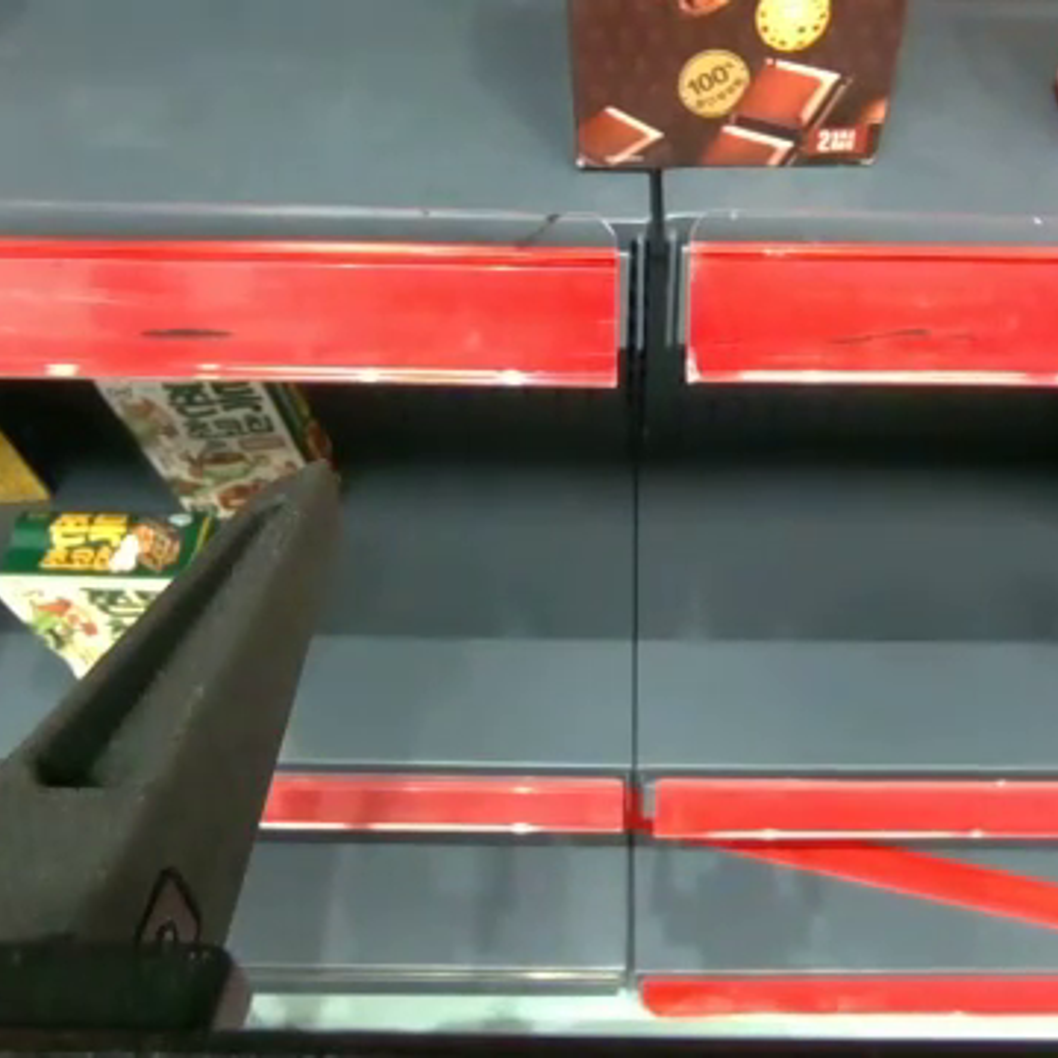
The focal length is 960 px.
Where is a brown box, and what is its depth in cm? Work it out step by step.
Position in the image: (718, 83)
Edge pixels: (574, 83), (891, 83)
Apparent size = 891 - 574 = 317 px
Physical size ≈ 9.2 cm
Distance = focal length * physical size / apparent size = 960 * 9.2 / 317 = 27.9 cm
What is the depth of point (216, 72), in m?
0.317
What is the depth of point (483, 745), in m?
0.629
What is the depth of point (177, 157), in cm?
29.0
